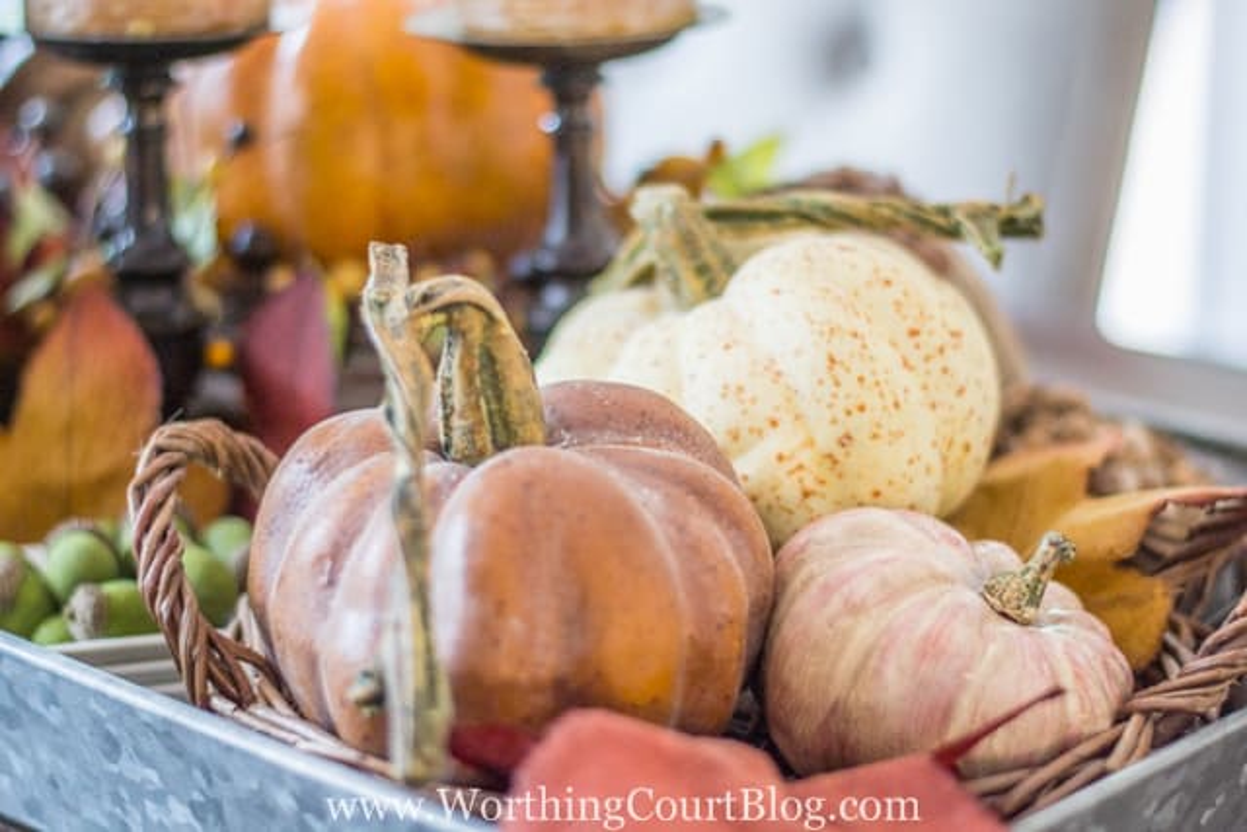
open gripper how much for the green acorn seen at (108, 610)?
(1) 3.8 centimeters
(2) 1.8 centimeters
2
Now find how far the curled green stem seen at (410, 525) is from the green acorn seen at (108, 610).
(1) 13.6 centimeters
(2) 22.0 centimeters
2
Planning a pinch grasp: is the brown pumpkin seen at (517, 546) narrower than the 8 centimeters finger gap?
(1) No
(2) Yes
1
